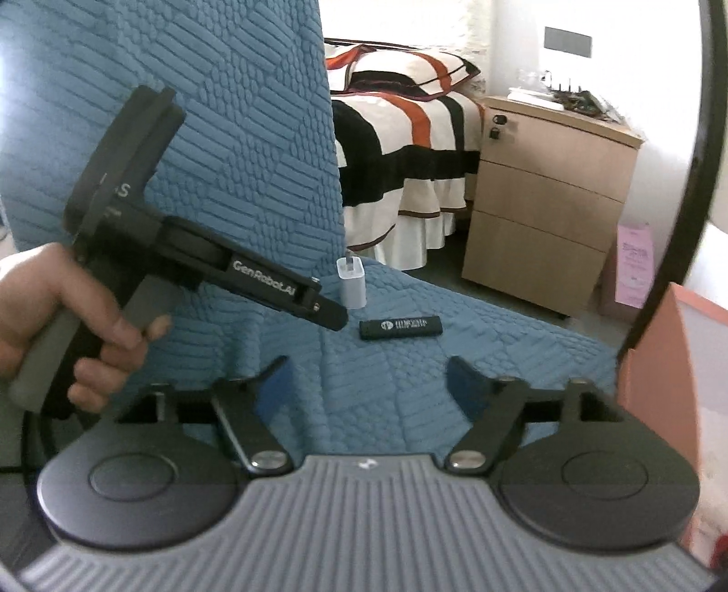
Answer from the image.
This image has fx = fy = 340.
3D dist the spot at pixel <250, 205> to the spot at pixel <159, 205> (centimeters): 10
the spot at pixel <405, 170> z-depth (centimeters): 62
the spot at pixel <532, 357> depth (from camera) (centimeters): 30
camera depth of the spot at pixel <250, 205> (centimeters): 32
d(the spot at pixel <558, 99>, the spot at pixel <532, 357>) (centimeters): 81
camera depth of the spot at pixel <558, 99> (centimeters): 72
